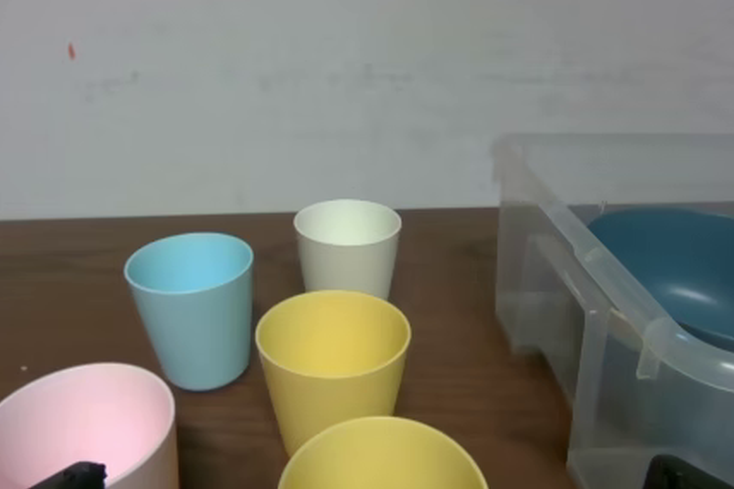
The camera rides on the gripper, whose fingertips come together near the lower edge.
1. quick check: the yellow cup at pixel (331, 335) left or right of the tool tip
Left.
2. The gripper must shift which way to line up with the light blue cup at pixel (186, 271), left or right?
Left.
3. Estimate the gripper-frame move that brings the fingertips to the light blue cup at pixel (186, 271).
0.116 m left; 0.077 m down; 0.261 m forward.
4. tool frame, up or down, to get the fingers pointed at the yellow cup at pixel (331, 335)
Down.
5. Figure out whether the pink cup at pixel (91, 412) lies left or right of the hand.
Left.
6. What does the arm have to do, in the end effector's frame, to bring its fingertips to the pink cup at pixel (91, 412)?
0.126 m left; 0.093 m down; 0.136 m forward.
